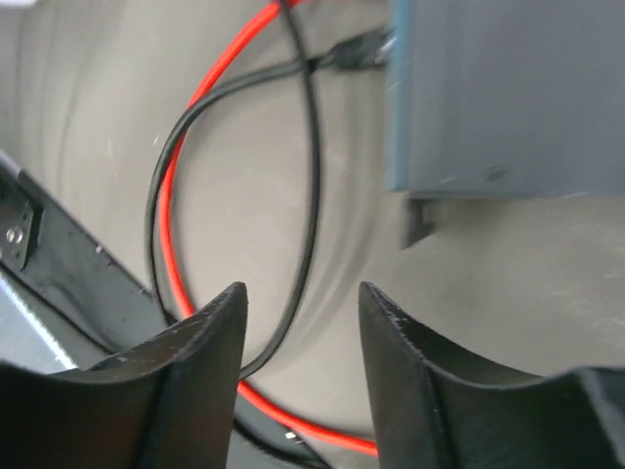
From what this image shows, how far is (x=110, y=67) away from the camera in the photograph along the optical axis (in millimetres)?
265

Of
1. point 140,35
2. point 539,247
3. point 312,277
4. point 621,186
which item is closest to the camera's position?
point 621,186

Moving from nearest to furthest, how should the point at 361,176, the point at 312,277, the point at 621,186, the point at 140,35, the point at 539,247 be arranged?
the point at 621,186, the point at 539,247, the point at 361,176, the point at 312,277, the point at 140,35

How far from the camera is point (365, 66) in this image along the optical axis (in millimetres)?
151

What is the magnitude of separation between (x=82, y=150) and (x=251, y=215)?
0.168m

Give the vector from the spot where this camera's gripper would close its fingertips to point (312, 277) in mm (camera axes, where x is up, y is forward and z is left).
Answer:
(-1, 61, -4)

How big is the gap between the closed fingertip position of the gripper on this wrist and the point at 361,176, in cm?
7.1

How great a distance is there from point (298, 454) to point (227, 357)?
0.517 feet

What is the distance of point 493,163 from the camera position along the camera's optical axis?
0.121m

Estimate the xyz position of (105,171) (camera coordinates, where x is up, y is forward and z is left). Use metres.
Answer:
(0.049, 0.284, 0.154)

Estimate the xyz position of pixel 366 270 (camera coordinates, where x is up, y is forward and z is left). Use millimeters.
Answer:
(-16, 195, -27)

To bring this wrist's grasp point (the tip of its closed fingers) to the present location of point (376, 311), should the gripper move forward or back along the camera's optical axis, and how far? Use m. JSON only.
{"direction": "back", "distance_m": 0.038}

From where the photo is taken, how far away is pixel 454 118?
12.4 cm

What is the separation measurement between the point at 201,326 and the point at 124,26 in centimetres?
24.7

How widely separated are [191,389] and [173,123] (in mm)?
207

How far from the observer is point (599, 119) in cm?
10.6

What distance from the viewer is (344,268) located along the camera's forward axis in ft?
0.658

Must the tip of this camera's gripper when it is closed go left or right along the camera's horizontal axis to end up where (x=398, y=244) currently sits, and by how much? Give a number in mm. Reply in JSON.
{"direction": "right", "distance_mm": 45}

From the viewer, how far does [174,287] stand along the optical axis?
9.92 inches

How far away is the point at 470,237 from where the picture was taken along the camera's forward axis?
167 mm

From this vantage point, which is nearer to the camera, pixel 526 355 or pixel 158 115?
pixel 526 355

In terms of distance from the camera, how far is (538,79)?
4.39 inches

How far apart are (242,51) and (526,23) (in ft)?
0.485

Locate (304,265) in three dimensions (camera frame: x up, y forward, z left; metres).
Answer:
(-0.015, 0.208, 0.004)

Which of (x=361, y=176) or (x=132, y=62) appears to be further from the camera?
(x=132, y=62)

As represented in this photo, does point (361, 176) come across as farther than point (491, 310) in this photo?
Yes

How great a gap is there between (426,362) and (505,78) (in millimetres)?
92
